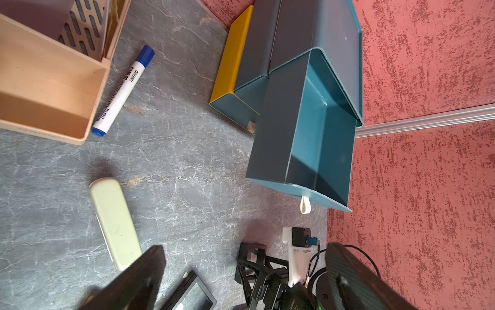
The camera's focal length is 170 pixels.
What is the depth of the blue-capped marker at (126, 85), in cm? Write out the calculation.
Physical size: about 14.4 cm
Edge pixels: (96, 134), (151, 48)
Size in pixels = sqrt((151 - 96)^2 + (134 - 48)^2) = 102 px
Depth = focal length * physical size / size in pixels = 170 * 14.4 / 102 = 24.0 cm
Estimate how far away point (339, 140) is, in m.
0.323
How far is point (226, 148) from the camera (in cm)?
37.6
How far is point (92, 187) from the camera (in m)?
0.193
